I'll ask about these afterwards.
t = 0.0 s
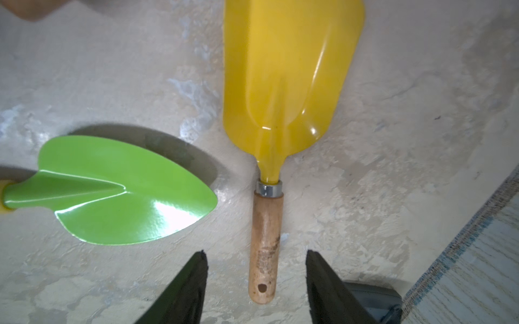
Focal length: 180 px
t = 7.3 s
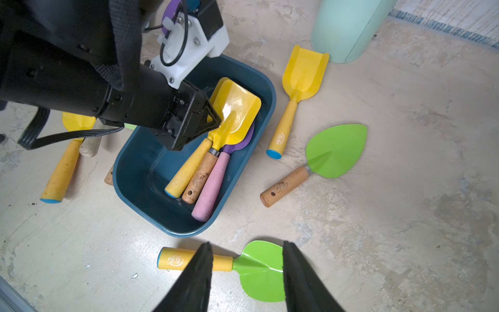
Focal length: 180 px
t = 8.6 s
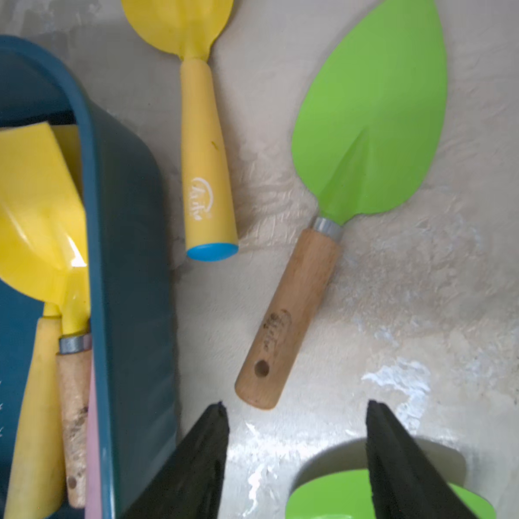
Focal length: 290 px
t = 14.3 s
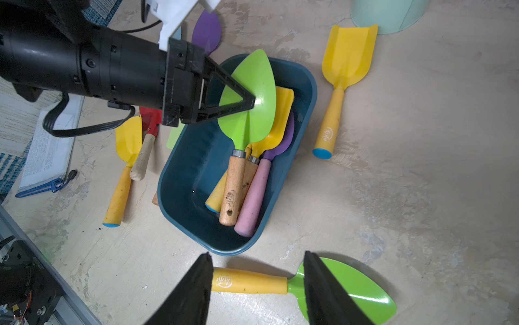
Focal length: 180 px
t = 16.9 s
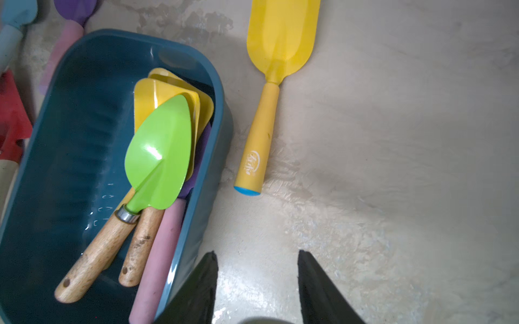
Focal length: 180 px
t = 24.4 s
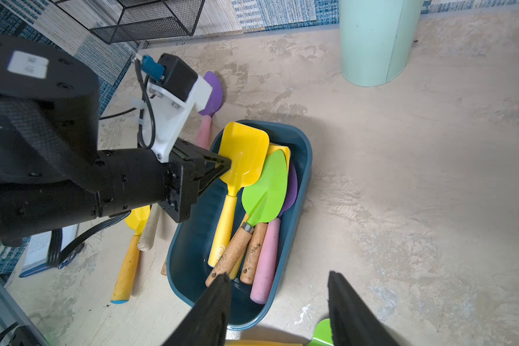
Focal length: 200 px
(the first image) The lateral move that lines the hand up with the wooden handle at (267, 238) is 0.7 centimeters right.
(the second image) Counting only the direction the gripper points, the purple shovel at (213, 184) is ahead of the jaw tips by 15.2 centimeters.
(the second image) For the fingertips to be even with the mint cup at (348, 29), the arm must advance 28.7 centimeters.
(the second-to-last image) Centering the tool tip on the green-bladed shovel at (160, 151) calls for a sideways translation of 9.1 centimeters left.
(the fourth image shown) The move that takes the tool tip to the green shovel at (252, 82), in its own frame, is 0.6 centimeters left, 6.8 centimeters up and 17.8 centimeters forward.
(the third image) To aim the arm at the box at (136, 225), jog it 7.7 centimeters left and 3.8 centimeters up.
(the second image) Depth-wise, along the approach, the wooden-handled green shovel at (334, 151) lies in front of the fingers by 20.3 centimeters.
